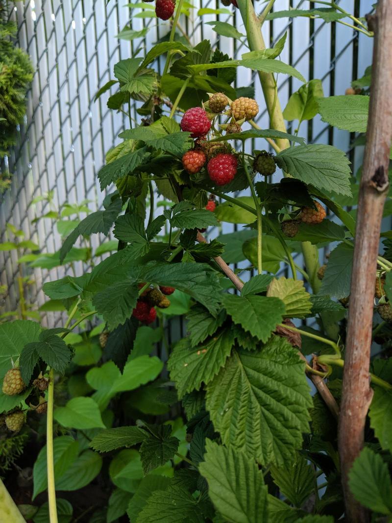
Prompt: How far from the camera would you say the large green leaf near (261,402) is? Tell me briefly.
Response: I'd estimate 0.310 meters.

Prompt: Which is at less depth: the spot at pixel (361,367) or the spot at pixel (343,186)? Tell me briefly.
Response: the spot at pixel (361,367)

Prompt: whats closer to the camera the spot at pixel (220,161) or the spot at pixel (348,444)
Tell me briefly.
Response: I'd say the spot at pixel (348,444).

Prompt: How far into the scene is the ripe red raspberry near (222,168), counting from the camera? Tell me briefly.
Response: Maybe 0.358 meters.

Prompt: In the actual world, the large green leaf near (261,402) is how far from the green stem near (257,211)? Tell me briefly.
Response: approx 0.126 meters

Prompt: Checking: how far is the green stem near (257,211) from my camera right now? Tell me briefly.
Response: It's 0.369 meters away.

